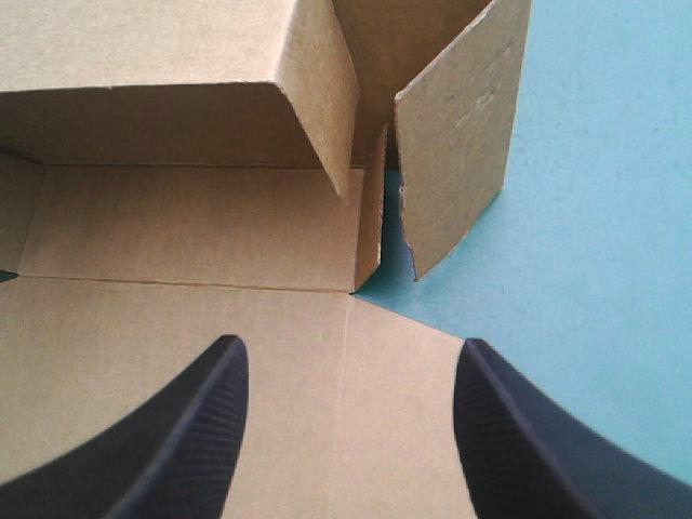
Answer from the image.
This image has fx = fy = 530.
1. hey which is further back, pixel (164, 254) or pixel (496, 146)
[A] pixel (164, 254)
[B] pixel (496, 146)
A
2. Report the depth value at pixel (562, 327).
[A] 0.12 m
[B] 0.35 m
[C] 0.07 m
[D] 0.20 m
B
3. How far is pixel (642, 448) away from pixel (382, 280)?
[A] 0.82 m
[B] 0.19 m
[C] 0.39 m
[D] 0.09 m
B
